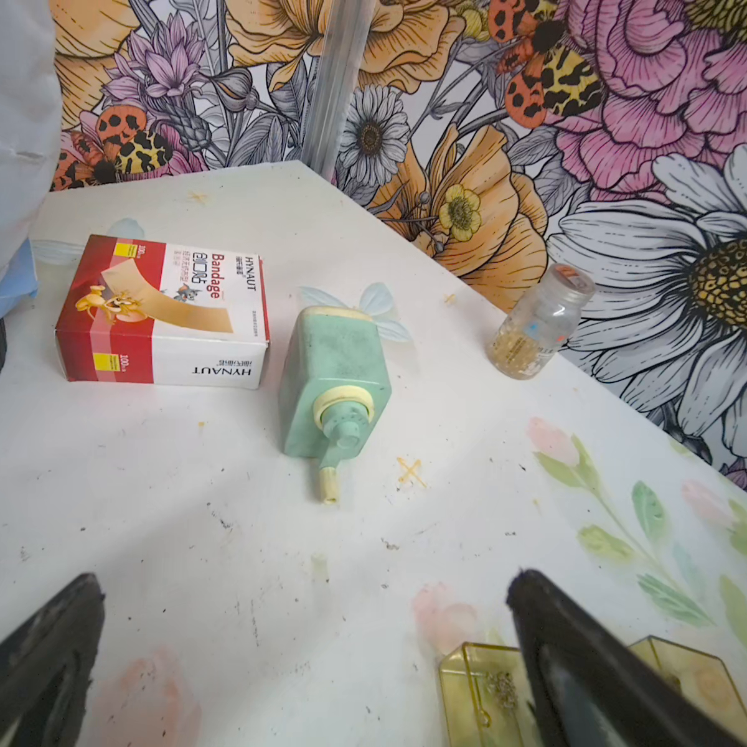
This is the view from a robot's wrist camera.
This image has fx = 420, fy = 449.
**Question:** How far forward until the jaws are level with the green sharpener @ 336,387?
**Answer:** 14.2 cm.

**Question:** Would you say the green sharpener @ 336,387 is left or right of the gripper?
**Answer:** Right.

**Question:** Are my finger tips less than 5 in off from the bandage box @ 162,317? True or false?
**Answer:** False.

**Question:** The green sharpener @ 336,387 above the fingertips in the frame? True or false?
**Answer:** True.

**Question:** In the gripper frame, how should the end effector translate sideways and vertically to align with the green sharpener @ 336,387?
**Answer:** Right by 1.3 cm, down by 3.1 cm.

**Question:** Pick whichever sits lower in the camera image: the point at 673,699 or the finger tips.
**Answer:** The point at 673,699.

